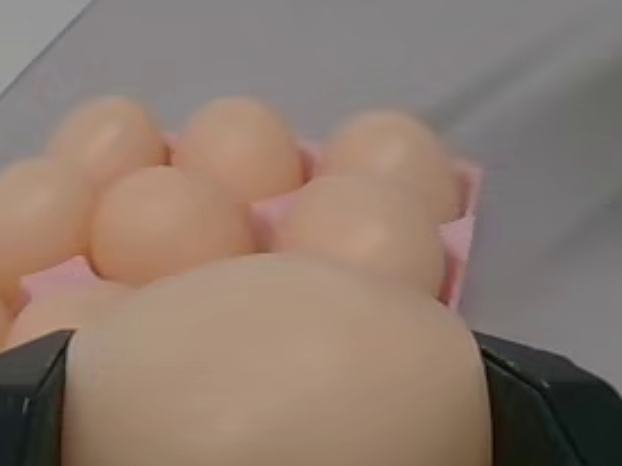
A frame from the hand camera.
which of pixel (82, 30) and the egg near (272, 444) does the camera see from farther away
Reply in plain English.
It's pixel (82, 30).
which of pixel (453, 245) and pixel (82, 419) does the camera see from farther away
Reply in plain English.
It's pixel (453, 245).
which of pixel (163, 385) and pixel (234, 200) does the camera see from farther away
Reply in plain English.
It's pixel (234, 200).
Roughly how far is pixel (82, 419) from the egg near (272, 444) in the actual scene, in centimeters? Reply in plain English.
approx 1.9 centimeters
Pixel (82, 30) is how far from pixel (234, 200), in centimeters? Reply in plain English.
24.1 centimeters
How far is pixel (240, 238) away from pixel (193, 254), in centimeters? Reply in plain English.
I'd say 1.5 centimeters.
